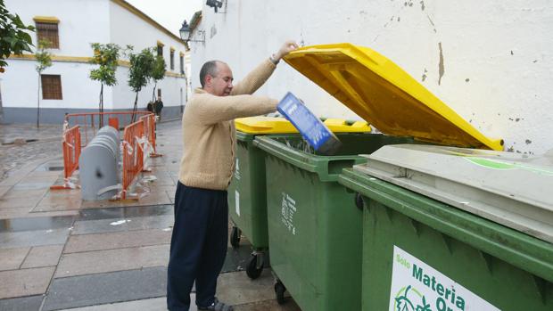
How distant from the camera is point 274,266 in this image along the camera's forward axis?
3.32m

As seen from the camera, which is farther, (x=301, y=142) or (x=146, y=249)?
(x=146, y=249)

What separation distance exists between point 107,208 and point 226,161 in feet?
13.3

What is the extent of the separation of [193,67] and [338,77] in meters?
22.7

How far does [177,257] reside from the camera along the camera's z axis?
2.96 m

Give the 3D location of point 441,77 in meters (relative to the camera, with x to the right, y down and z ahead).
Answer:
(1.40, -0.66, 3.50)

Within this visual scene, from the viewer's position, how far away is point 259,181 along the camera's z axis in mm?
3746

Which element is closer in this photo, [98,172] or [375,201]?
[375,201]

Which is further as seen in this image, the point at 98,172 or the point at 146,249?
the point at 98,172

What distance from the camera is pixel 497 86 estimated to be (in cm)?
291

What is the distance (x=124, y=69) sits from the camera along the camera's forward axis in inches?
1040

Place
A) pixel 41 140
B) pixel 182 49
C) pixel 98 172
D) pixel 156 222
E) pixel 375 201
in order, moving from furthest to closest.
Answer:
pixel 182 49 → pixel 41 140 → pixel 98 172 → pixel 156 222 → pixel 375 201

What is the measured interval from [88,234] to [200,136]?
3.09 metres

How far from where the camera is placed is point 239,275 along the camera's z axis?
3977mm

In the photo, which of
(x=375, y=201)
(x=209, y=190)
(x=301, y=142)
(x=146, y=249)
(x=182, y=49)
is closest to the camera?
(x=375, y=201)

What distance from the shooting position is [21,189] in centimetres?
772

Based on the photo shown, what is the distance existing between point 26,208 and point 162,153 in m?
6.59

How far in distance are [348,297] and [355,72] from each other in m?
1.30

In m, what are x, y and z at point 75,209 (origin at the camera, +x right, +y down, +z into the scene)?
(-3.05, 0.82, 6.24)

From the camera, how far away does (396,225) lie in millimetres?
1712

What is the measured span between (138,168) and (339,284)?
6.50 metres

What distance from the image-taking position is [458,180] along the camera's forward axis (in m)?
1.40

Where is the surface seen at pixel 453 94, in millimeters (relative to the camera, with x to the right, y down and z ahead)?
(1444, -502, 3361)
